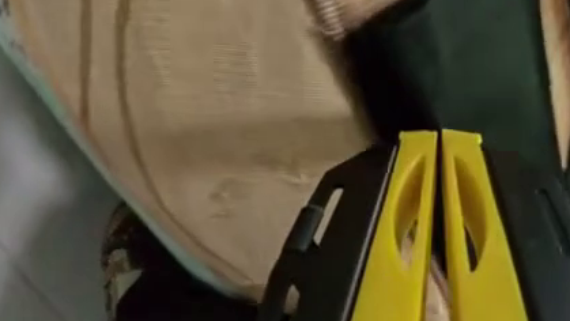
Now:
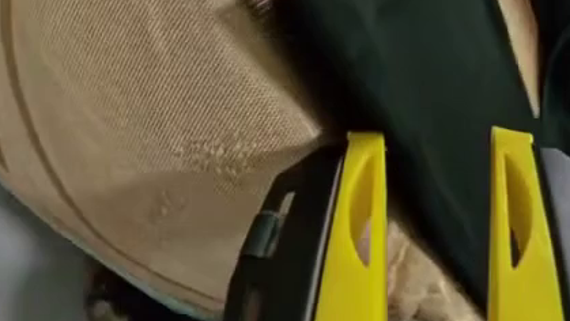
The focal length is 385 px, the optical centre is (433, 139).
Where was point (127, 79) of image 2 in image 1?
[221, 88]
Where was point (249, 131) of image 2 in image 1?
[312, 150]
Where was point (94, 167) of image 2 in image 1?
[174, 147]
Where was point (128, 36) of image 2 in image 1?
[230, 55]
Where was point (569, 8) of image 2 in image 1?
out of view
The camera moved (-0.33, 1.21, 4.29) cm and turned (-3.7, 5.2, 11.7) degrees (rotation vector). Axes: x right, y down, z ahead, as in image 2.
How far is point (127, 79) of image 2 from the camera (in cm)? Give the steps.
Same point in image 1: (221, 88)
Lens distortion: too large to triangulate
Depth ≈ 13.5 cm
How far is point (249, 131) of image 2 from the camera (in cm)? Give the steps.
Same point in image 1: (312, 150)
Lens distortion: too large to triangulate
Depth ≈ 16.3 cm
